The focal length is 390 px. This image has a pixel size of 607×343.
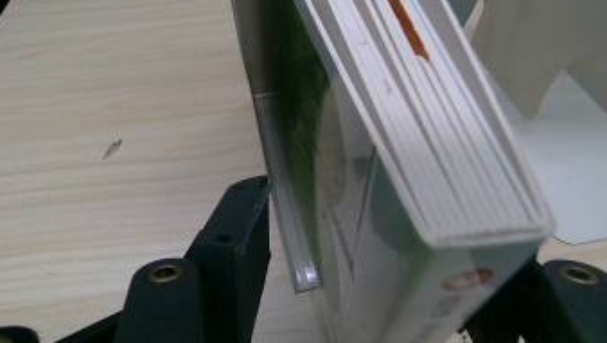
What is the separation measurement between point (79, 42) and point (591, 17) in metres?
0.323

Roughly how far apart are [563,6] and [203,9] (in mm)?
259

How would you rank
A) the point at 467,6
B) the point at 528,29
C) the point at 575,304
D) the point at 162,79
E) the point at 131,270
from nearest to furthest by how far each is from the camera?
1. the point at 575,304
2. the point at 467,6
3. the point at 131,270
4. the point at 528,29
5. the point at 162,79

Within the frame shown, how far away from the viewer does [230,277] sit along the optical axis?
0.239ft

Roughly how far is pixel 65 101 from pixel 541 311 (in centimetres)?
28.1

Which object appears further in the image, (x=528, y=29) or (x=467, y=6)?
(x=528, y=29)

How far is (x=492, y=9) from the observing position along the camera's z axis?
0.235 m

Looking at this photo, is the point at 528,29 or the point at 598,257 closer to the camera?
the point at 598,257

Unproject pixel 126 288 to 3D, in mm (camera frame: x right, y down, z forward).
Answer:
(-78, 52, 173)

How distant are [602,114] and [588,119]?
1.2 centimetres

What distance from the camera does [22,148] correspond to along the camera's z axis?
9.05 inches

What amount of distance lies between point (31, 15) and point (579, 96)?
417 millimetres

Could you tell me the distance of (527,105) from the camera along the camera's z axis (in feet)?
0.698

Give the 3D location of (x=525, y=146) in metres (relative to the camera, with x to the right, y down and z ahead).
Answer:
(0.131, -0.015, 0.226)

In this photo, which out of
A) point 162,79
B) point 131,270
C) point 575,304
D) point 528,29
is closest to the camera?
point 575,304

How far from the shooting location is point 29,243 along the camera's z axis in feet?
0.618

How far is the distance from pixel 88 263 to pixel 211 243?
139 mm

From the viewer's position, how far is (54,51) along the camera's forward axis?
0.293 meters

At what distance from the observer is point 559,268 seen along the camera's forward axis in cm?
6.9

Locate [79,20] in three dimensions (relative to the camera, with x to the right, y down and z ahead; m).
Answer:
(-0.178, -0.120, 0.321)

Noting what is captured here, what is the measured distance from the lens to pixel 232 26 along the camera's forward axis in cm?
31.4

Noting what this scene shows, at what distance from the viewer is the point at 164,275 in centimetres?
7.0

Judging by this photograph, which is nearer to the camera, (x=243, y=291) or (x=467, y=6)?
(x=243, y=291)
